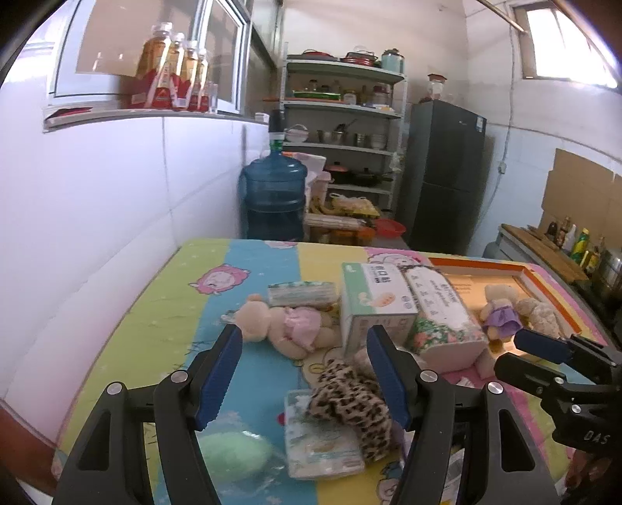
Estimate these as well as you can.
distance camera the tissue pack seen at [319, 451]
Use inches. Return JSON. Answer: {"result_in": 5.3}
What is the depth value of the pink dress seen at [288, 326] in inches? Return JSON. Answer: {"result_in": 9.2}
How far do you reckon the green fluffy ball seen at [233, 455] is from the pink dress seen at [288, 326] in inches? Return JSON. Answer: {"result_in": 5.4}
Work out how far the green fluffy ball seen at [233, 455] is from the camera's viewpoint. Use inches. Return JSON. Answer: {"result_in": 4.7}
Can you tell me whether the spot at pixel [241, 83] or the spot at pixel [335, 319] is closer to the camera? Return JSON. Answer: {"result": "spot at pixel [335, 319]"}
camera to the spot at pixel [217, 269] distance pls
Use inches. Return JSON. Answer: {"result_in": 14.3}
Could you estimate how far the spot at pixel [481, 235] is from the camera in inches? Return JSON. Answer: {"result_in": 70.7}
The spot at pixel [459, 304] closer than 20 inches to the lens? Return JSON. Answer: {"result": true}
